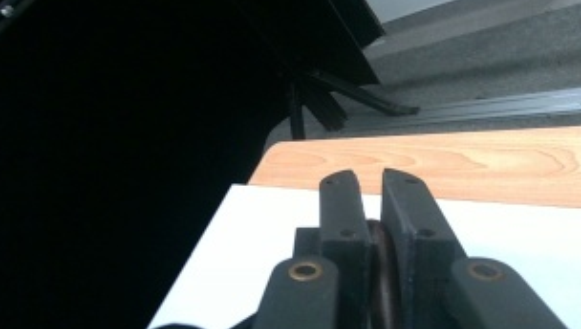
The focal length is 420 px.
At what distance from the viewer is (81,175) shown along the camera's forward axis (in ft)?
3.56

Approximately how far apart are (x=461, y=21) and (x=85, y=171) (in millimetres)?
1431

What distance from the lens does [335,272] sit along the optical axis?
0.233 ft

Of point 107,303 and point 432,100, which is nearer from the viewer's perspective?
point 107,303

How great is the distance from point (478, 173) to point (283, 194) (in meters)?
0.25

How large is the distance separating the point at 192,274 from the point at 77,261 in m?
0.64

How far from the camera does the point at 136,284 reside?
116.5 cm

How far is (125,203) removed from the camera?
1.15 metres

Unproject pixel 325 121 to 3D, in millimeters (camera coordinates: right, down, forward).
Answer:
(147, -172, 1684)

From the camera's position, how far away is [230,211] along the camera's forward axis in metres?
0.60

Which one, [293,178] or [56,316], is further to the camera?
[56,316]

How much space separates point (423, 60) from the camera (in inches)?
64.25

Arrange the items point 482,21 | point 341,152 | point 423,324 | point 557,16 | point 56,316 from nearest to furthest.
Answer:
1. point 423,324
2. point 341,152
3. point 56,316
4. point 557,16
5. point 482,21

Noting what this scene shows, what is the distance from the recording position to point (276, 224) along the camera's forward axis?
51.9cm

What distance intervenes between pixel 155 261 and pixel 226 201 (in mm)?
683

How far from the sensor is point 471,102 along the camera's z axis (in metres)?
1.32

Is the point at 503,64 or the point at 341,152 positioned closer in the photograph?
the point at 341,152

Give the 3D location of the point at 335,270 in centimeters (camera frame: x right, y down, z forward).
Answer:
(0.8, 1.9, 7.2)

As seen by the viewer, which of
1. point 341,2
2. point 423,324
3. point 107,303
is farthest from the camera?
point 341,2

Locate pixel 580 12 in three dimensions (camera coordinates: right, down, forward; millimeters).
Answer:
(924, -487, 1261)

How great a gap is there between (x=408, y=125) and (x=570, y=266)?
47.88 inches

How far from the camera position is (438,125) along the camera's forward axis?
135.3 centimetres

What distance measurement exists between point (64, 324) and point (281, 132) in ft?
3.38
